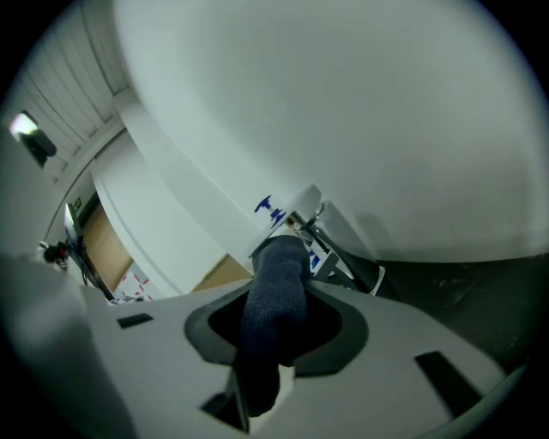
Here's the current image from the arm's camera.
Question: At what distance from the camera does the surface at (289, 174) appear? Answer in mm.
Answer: 218mm

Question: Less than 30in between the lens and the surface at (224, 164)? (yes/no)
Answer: Yes

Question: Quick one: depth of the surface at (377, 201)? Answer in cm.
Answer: 14.0cm

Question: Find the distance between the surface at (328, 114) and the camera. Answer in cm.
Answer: 10.4cm

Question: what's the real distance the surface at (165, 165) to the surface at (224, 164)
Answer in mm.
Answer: 534mm

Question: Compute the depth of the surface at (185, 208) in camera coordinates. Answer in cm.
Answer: 59.0cm

